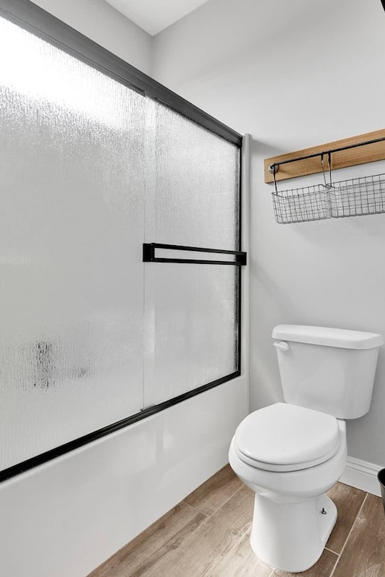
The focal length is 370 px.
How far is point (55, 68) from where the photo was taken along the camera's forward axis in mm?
1151

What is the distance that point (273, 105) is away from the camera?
2.01m

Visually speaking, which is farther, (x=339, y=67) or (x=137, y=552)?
(x=339, y=67)

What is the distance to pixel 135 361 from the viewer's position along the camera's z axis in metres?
1.48

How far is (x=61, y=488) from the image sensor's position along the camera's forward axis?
1176 mm

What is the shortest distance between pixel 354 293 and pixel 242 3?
72.2 inches

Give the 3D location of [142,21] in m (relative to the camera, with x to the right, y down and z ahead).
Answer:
(-0.34, -1.86, 2.48)

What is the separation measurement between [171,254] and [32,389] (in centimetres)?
79

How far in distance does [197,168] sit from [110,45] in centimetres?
127

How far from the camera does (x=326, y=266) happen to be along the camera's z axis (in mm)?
1842

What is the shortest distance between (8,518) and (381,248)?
1.73 m

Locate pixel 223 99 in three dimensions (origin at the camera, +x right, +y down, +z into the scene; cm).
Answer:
(19, -117, 223)

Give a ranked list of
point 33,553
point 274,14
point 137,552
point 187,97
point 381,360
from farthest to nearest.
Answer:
point 187,97
point 274,14
point 381,360
point 137,552
point 33,553

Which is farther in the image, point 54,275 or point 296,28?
point 296,28

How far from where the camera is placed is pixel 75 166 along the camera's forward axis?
4.03 ft

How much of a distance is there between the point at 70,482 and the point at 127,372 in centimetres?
41

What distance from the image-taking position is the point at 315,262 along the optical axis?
6.14 feet

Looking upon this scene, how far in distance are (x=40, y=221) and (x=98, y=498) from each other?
957 mm

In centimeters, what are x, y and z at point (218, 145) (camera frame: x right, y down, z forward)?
(14, -77, 196)

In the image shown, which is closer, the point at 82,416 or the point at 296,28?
the point at 82,416

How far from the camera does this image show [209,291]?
190cm

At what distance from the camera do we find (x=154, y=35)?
8.60 feet

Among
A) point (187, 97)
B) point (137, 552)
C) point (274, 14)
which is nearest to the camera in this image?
point (137, 552)
